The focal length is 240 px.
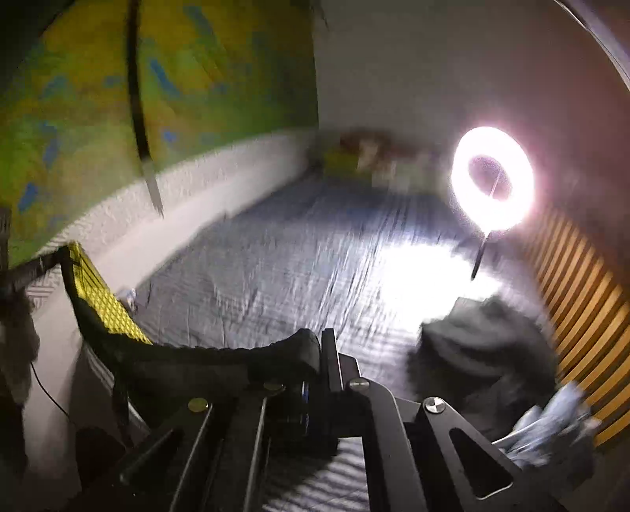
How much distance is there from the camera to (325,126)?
172.7 cm

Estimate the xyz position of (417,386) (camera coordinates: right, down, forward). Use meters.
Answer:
(0.208, 0.234, 0.428)

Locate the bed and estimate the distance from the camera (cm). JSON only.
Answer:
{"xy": [276, 268], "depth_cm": 78.7}

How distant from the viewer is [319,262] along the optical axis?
798 mm

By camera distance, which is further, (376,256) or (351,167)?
(351,167)

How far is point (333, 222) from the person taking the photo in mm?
1012

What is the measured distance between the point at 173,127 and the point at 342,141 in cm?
115.5

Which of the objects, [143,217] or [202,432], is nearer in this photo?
[202,432]

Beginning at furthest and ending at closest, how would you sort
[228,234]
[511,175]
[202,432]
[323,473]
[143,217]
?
[228,234] → [143,217] → [511,175] → [323,473] → [202,432]

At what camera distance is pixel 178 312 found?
65.3 centimetres

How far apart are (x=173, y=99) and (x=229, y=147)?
16.22 inches

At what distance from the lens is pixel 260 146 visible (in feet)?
4.031

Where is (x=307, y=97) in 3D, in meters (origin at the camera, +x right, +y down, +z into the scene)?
(-0.060, -1.284, 1.460)

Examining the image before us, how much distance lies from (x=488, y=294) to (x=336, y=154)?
134.0cm

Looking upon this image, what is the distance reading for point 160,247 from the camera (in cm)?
87.0

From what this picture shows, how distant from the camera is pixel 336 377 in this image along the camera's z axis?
0.085 metres

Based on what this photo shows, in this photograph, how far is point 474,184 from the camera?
611 mm

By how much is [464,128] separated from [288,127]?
120.4cm
